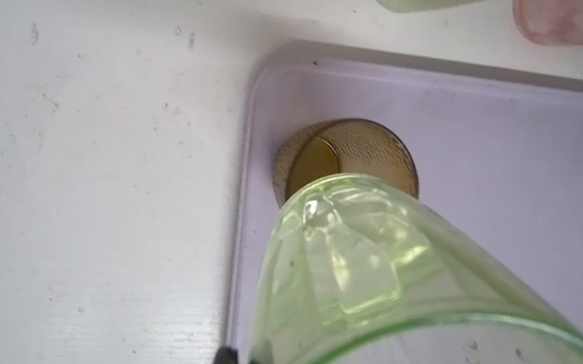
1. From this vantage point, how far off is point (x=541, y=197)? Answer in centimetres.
36.0 centimetres
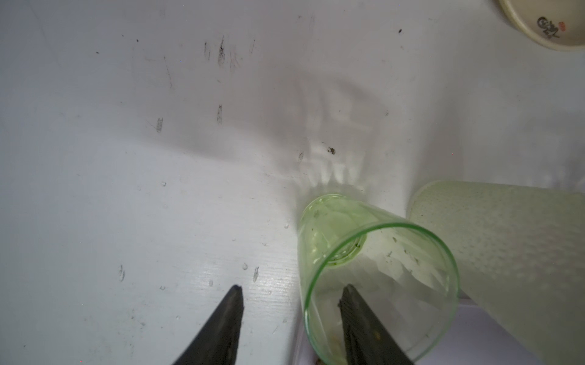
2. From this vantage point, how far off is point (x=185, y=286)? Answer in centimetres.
15.9 centimetres
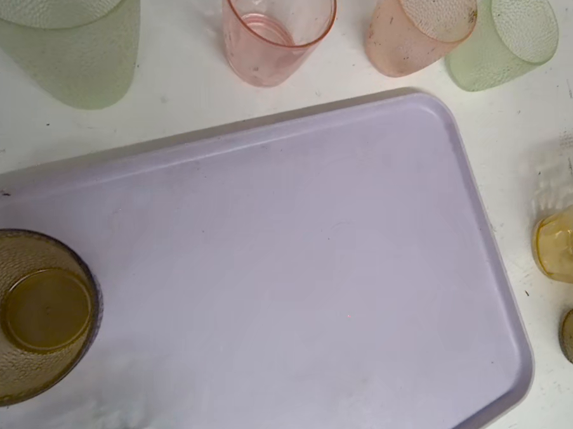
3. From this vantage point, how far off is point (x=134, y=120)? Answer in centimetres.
32.2 centimetres
